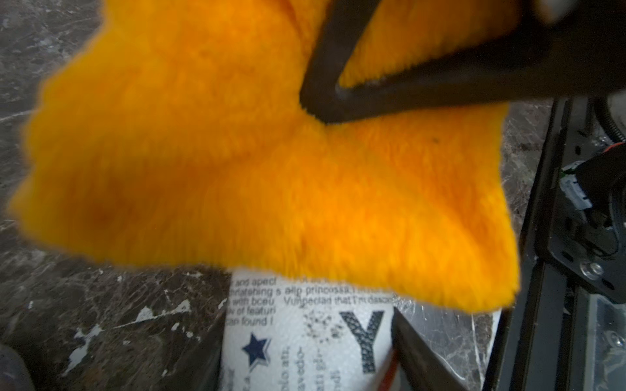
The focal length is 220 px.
Depth of the eyeglass case at pixel 305,345 from the viewer?
(A) 7 centimetres
(B) 13 centimetres
A
From the camera, how far is the point at 298,52?
(A) 7 centimetres
(B) 1 centimetre
(C) 3 centimetres
A
Which sits closer to the camera, the point at 480,170 or the point at 541,263, in this frame?
(A) the point at 480,170
(B) the point at 541,263
A
the camera and the point at 313,296 more than 10 centimetres apart?
(A) No
(B) Yes
A
is the point at 250,334 closer than 10 centimetres to the camera
(A) Yes
(B) No
A
